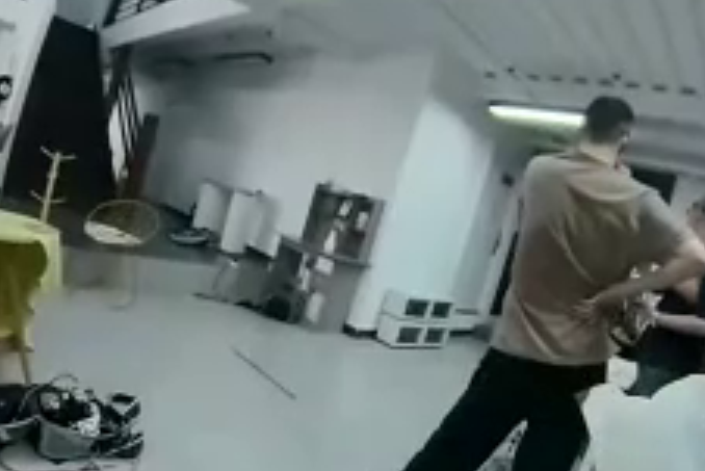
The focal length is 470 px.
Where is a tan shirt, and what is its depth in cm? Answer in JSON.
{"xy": [594, 223], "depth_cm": 130.4}
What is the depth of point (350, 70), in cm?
479.1
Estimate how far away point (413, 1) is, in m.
3.428
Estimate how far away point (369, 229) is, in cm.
431.1
